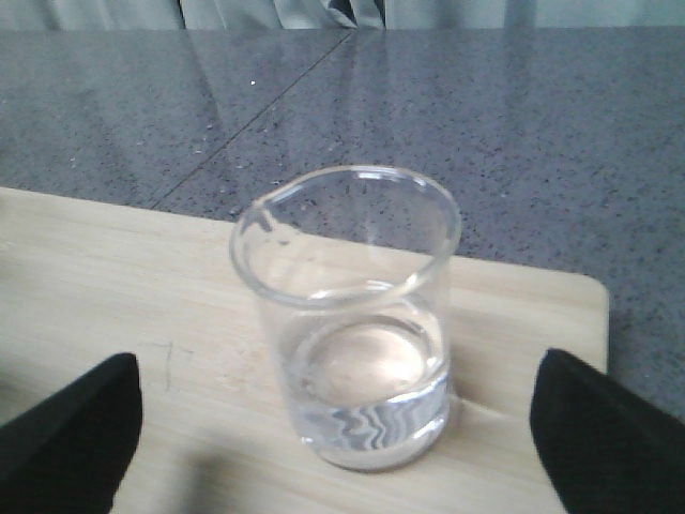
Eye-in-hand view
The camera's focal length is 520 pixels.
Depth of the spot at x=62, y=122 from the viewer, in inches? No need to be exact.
Looks like 15 in.

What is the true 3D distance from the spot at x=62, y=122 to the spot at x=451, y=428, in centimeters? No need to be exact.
37 cm

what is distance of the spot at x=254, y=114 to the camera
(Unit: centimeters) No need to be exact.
Roughly 36 cm.

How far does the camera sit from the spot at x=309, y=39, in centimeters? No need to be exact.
Estimated at 48 cm.

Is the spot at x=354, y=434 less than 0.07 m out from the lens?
no

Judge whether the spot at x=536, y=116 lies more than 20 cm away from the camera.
yes

